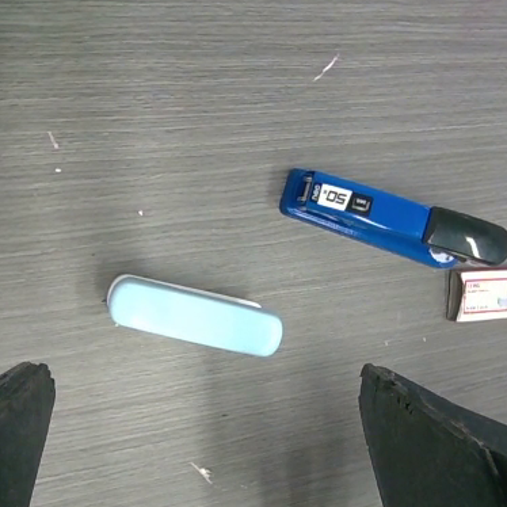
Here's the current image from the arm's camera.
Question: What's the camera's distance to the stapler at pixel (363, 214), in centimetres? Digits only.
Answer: 33.6

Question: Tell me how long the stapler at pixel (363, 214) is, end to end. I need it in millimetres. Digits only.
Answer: 152

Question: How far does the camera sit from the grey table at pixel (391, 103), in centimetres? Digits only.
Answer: 37.5

